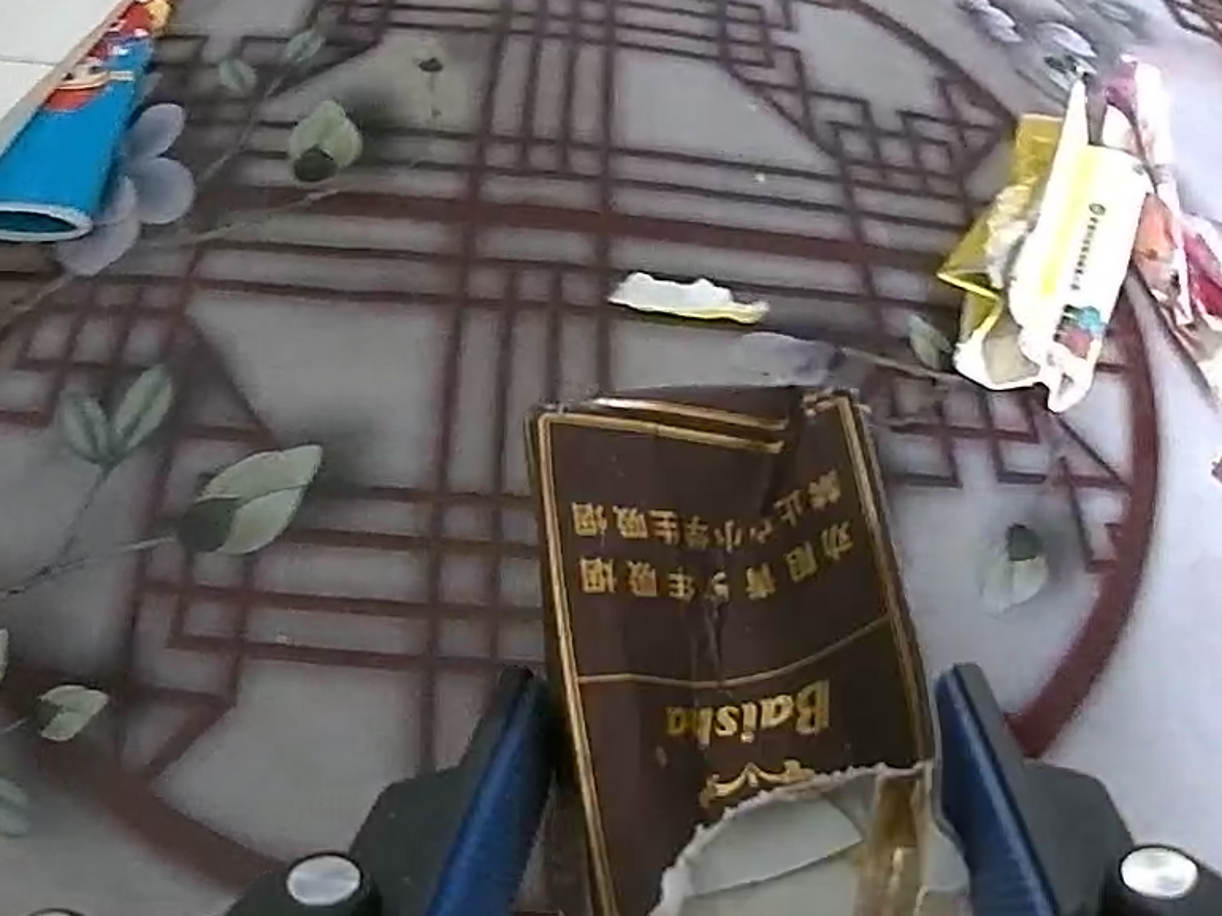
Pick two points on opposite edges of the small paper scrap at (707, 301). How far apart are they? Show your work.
Real span ≈ 4.7 cm
Endpoints: (616, 286), (767, 311)
Span in the image = sqrt((767 - 616)^2 + (311 - 286)^2) = 153 px
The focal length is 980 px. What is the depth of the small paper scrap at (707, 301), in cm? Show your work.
Distance = focal length * real span / span in the image = 980 * 4.7 / 153 = 30.1 cm
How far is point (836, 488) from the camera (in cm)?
12.7
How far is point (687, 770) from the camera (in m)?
0.114
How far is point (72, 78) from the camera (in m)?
0.261
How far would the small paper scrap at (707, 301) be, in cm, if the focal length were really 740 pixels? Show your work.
Distance = focal length * real span / span in the image = 740 * 4.7 / 153 = 22.7 cm
